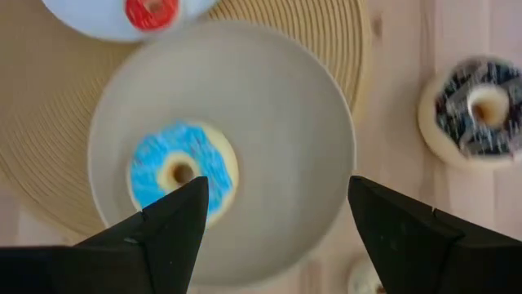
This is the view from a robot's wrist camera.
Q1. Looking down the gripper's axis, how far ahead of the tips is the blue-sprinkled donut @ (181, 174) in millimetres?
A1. approximately 87 millimetres

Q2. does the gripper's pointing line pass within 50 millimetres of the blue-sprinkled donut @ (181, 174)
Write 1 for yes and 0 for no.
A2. 0

